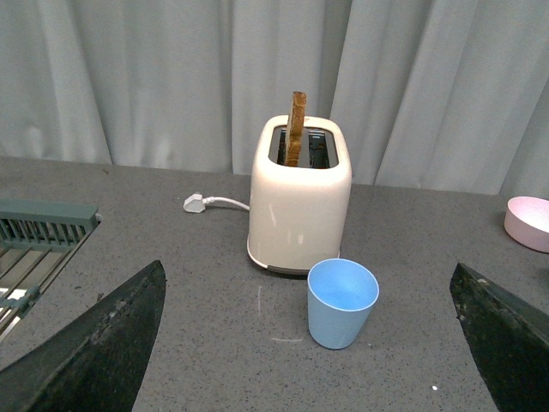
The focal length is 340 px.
37 inches: is the spot at pixel column 117, row 93 farther than that from the camera? Format: JSON -> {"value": false}
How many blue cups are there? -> There is one blue cup.
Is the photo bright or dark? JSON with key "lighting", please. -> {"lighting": "bright"}
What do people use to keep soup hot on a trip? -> A thermos flask
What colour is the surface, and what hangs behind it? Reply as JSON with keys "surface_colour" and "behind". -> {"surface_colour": "grey", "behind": "pale curtain"}
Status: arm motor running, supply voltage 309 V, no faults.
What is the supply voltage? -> The supply voltage is 309 V.
At what distance from the camera does the spot at pixel column 51, row 317 appear (inches)? Format: JSON -> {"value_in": 16.5}
please estimate depth for the grey rack at column 39, row 236
(in inches) Format: JSON -> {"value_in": 24.2}
camera to the spot at pixel column 179, row 215 distance pls
(in inches) Format: JSON -> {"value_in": 24.0}
